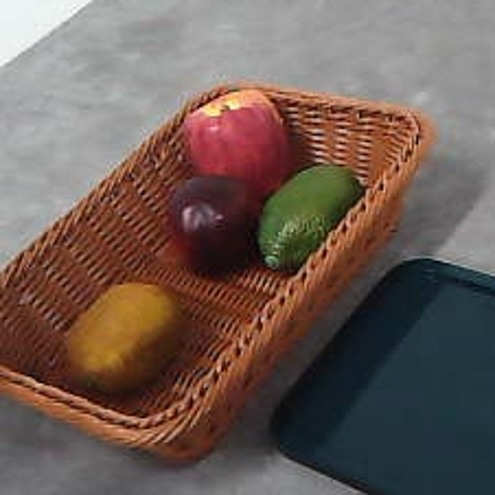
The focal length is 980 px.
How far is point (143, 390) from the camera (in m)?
0.578
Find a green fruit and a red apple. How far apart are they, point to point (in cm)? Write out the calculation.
Green fruit: pixel (318, 196), depth ~ 59.4 cm
Red apple: pixel (235, 134), depth ~ 63.9 cm
Difference in the image plane ~ 7.1 cm
Depth difference = 63.9 - 59.4 = 4.5 cm
Total distance = sqrt(difference in the image plane**2 + depth difference**2) = sqrt(7.1**2 + 4.5**2) = 8.4 cm
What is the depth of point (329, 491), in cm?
51.4
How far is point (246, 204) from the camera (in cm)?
60.8
